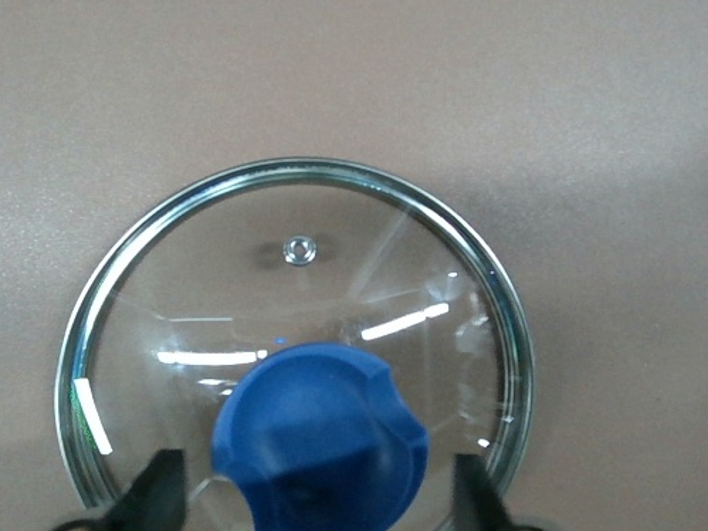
Q: Do you think the lid seen at column 308, row 294 or the blue knob seen at column 322, row 422 is closer to the camera? Answer in JSON.
A: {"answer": "blue knob"}
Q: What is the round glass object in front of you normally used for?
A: Covering a pot or pan
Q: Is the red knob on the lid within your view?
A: There is a knob on the lid in view, but it is blue, not red.
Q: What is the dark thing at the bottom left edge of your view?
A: It is one of the fingers of your gripper.
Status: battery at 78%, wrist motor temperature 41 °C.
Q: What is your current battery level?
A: 78%
